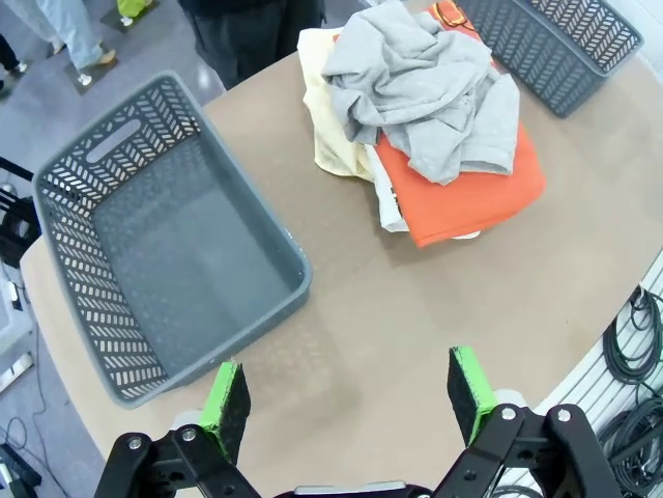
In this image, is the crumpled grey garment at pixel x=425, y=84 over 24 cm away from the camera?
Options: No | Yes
Yes
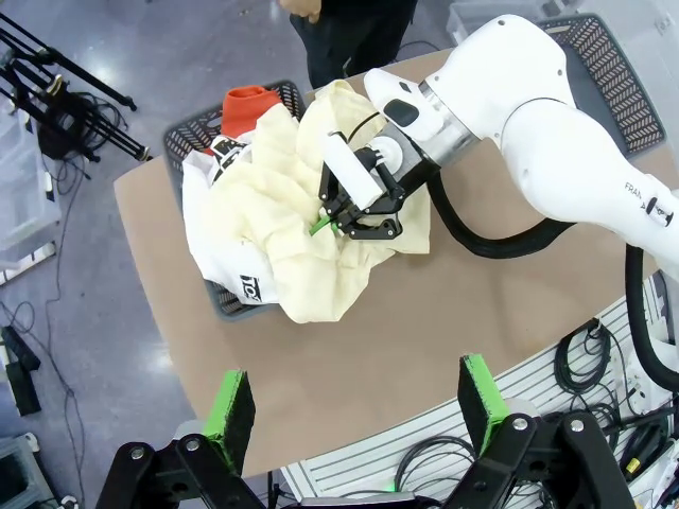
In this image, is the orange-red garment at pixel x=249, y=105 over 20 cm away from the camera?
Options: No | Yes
Yes
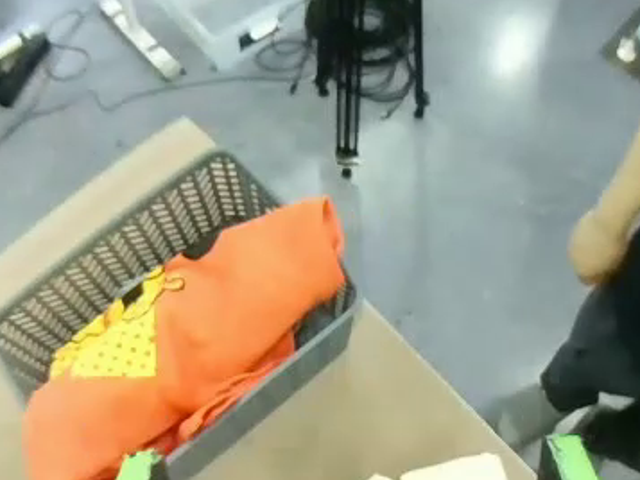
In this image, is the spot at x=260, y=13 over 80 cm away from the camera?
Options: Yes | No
Yes
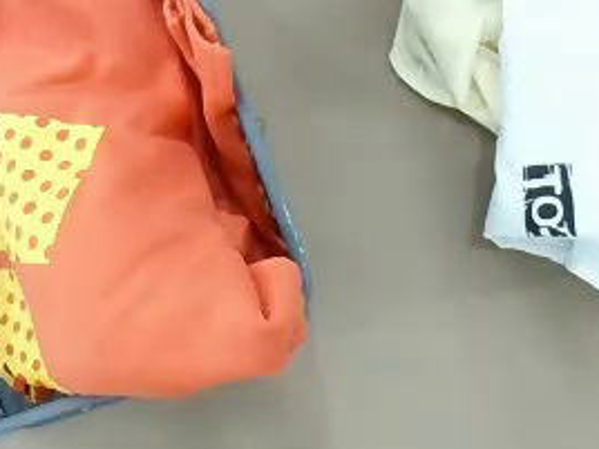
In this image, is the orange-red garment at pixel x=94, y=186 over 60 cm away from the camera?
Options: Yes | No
No
